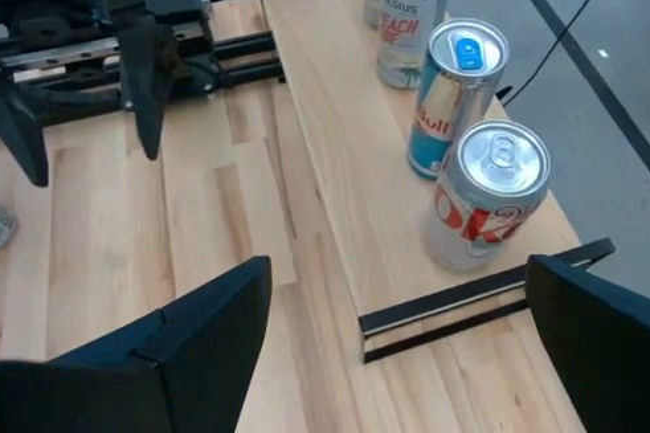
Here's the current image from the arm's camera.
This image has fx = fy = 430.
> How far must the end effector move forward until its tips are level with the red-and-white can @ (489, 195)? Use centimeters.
13.4 cm.
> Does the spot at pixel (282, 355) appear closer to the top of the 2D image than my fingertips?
No.
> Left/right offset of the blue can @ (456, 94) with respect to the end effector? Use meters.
Right 0.051 m.
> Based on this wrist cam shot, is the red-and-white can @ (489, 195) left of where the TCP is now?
No.
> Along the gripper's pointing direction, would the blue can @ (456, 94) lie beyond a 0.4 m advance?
No.
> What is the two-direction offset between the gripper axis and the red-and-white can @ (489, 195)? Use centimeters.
Right 6.2 cm, then down 2.9 cm.
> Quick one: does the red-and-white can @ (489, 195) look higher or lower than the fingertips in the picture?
Higher.
